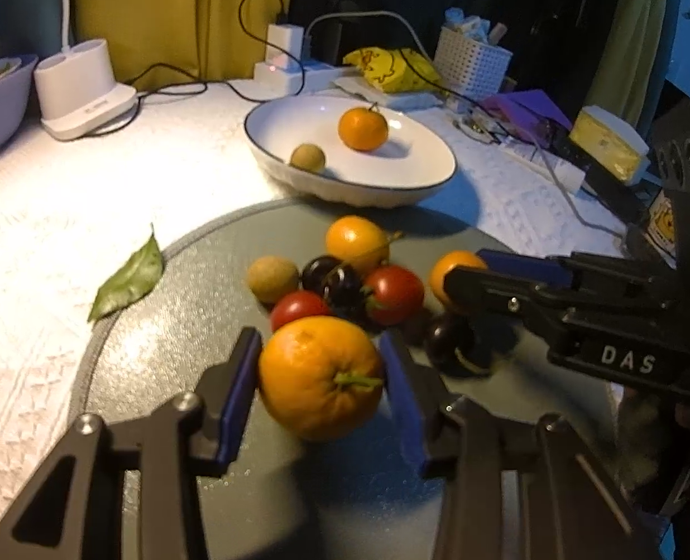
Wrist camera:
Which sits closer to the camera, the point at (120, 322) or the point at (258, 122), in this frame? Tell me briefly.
Looks like the point at (120, 322).
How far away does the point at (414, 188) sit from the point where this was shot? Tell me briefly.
Somewhere near 21.1 centimetres.
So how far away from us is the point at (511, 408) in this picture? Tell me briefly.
Approximately 15.9 centimetres.
